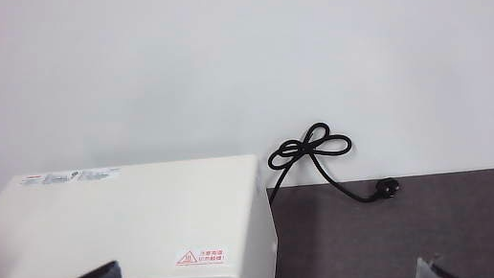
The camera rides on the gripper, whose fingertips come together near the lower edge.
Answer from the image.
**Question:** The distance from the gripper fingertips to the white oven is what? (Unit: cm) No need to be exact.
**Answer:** Approx. 37cm

